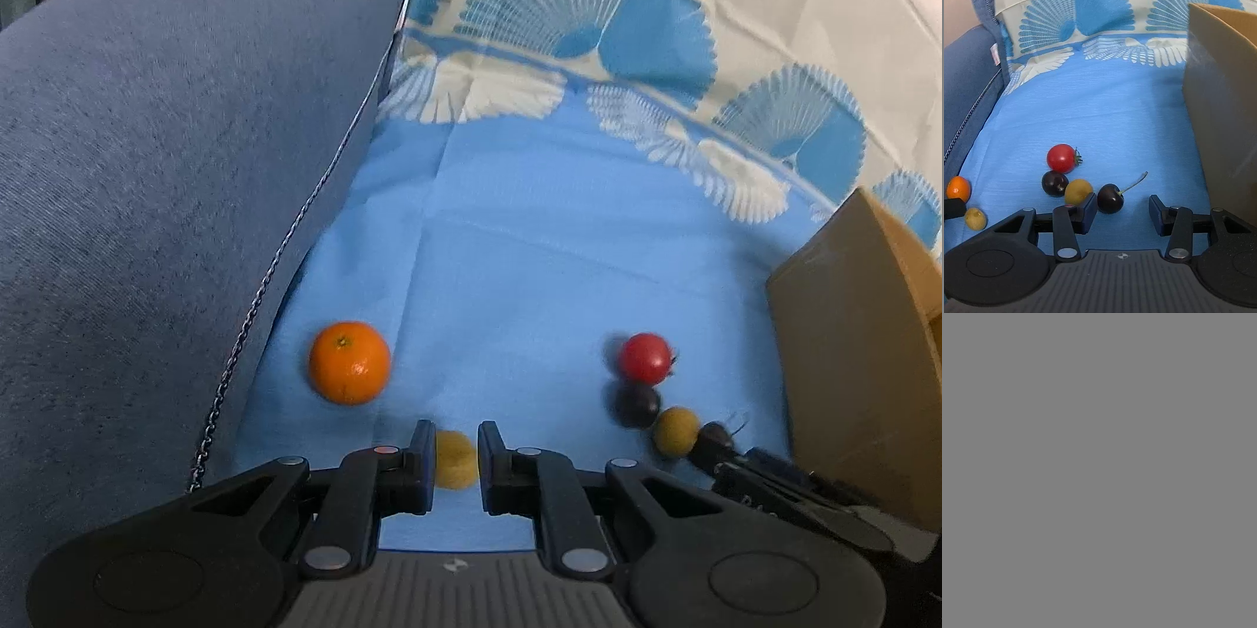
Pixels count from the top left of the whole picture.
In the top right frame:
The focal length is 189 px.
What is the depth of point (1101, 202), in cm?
15.9
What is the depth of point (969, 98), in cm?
25.1
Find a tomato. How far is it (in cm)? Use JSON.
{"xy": [1061, 158], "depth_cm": 18.4}
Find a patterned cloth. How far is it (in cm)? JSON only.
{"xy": [1100, 22], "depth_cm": 34.4}
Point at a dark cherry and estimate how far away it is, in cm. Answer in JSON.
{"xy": [1111, 198], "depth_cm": 15.8}
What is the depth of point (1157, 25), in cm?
34.8
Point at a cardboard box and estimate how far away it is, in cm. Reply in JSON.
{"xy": [1252, 116], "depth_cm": 9.2}
